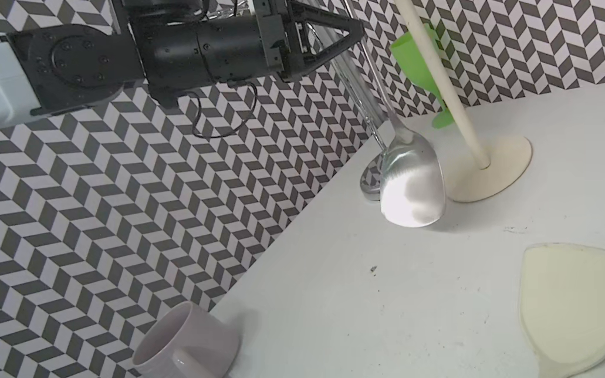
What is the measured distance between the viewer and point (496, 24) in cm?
55.5

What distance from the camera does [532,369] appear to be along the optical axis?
0.282 metres

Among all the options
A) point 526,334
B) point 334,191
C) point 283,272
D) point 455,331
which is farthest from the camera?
point 334,191

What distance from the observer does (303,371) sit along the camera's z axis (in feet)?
1.486

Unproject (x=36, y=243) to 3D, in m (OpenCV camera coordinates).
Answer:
(-0.375, 0.071, 0.692)

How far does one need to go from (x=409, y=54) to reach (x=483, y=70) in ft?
0.442

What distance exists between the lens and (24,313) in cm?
69.2

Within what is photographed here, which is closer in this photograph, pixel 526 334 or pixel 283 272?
pixel 526 334

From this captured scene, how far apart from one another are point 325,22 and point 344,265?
0.296m

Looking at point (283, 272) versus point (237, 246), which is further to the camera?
point (237, 246)

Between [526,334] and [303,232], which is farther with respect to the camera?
[303,232]

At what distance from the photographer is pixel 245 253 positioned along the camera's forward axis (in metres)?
0.863

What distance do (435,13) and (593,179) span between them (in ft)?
1.267

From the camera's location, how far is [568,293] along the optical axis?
0.286 m

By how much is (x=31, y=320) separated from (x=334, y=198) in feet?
1.544

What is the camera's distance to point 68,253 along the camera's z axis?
0.711 meters

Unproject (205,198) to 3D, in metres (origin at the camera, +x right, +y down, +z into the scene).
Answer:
(-0.171, 0.015, 0.811)

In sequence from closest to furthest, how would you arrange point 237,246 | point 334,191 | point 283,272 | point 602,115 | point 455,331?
1. point 455,331
2. point 602,115
3. point 283,272
4. point 334,191
5. point 237,246

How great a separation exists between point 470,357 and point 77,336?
2.068 feet

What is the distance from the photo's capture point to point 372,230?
22.02 inches

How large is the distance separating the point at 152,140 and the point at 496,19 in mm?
607

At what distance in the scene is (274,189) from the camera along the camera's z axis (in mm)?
883

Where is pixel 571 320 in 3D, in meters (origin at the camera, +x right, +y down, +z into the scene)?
(0.208, 0.097, 0.273)
